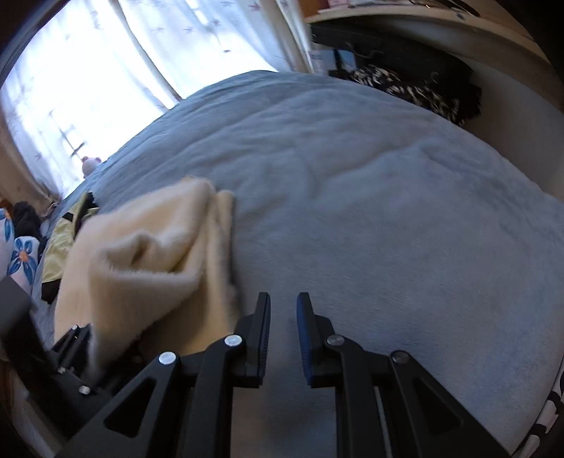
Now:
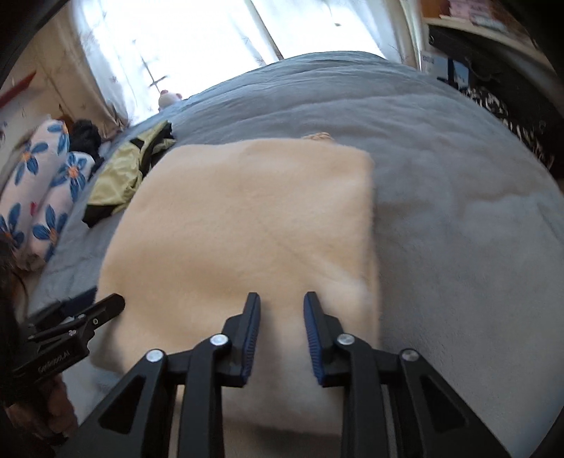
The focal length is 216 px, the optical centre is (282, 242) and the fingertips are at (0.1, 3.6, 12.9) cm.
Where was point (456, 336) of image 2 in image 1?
[320, 302]
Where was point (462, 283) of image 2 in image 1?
[319, 254]
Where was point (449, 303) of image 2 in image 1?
[306, 275]
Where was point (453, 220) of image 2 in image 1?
[308, 201]
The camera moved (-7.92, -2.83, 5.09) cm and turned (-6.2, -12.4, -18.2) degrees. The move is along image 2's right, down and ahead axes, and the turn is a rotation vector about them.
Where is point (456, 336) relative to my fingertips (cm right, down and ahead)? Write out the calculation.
Same point in image 1: (320, 302)
Lens distortion: too large to triangulate
Depth by eye ≈ 11.3 cm
Right of the camera ≈ 13.3 cm
Down from the camera ≈ 7.1 cm
From the fingertips = (right, down, depth) - fingertips = (13.3, 7.1, 11.3) - (0.1, 3.6, 12.9) = (13.2, 3.5, -1.6) cm
Would the fingertips close on that exact spot? no
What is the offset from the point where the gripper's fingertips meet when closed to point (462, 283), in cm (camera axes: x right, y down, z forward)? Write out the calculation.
Same point in image 1: (319, 254)
Lens distortion: too large to triangulate
Depth by eye ≈ 13.3 cm
Right of the camera ≈ 15.1 cm
Down from the camera ≈ 3.4 cm
From the fingertips = (right, down, depth) - fingertips = (15.1, 3.4, 13.3) - (0.1, 3.6, 12.9) = (15.0, -0.2, 0.4) cm
Would the fingertips close on that exact spot? no
